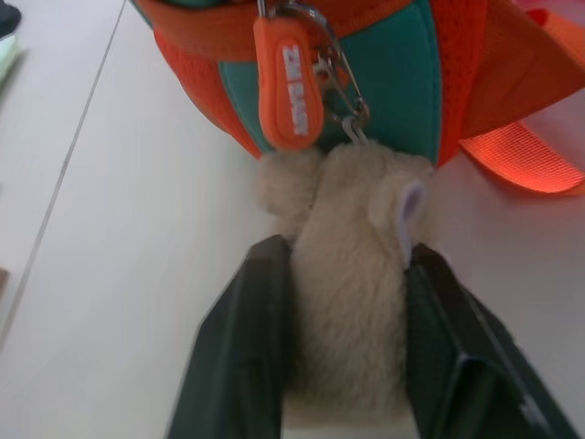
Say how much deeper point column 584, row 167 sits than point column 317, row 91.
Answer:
64 millimetres
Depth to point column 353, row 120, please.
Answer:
92 millimetres
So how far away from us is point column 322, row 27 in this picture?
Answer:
70 millimetres
